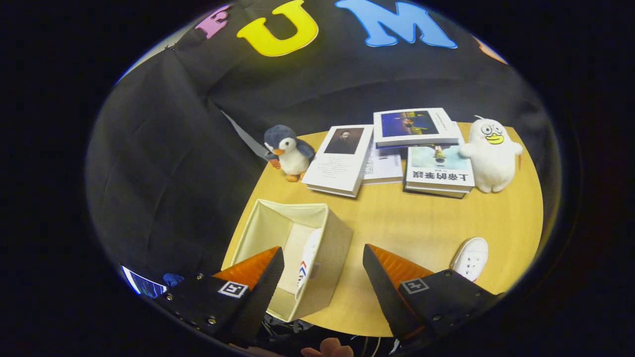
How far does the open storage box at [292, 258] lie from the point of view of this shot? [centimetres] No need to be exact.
41 centimetres
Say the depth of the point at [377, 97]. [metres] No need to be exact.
0.54 metres
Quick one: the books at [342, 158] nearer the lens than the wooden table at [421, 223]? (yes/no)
no
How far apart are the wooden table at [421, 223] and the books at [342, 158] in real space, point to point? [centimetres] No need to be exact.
30 centimetres
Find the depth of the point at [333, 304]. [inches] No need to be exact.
11 inches
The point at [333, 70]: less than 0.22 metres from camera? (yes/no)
no
